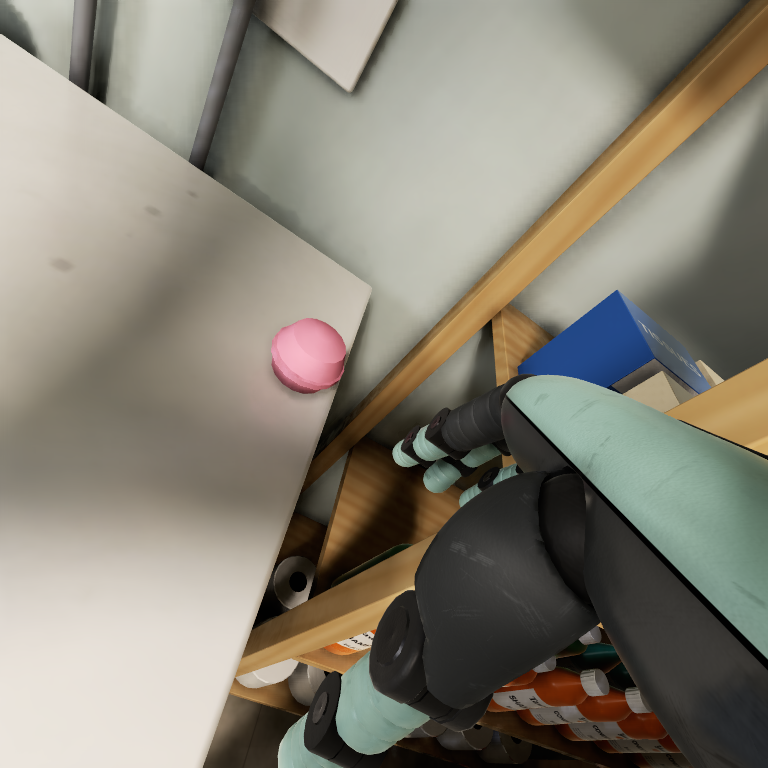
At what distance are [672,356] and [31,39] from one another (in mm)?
762

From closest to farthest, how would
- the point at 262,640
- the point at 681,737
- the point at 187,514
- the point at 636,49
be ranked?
the point at 681,737 < the point at 187,514 < the point at 636,49 < the point at 262,640

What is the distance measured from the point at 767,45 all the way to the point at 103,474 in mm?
611

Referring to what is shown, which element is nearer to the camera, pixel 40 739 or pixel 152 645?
pixel 40 739

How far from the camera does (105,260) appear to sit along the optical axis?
325 mm

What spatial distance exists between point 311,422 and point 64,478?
0.556 ft

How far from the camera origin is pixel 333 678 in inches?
4.21

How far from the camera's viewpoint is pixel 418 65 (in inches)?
16.75

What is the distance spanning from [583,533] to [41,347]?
32.1 centimetres

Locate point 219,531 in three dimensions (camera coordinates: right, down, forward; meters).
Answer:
(-0.104, 0.093, 0.257)

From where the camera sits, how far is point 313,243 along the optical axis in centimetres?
57.5

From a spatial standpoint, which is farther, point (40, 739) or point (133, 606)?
point (133, 606)

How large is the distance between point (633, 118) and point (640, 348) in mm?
271

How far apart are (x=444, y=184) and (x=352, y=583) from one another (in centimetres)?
47.1

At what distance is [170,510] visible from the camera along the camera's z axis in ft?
0.813

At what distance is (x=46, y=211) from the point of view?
0.320 m

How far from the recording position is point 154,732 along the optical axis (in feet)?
0.625

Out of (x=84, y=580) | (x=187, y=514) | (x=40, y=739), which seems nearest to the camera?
(x=40, y=739)

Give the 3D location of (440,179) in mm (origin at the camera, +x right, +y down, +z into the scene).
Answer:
(69, -249, 495)

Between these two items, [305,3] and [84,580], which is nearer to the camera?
[84,580]

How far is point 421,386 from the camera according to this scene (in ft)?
2.375

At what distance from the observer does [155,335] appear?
31.1cm

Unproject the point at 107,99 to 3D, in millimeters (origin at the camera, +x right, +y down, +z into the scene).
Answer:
(-335, -345, 493)
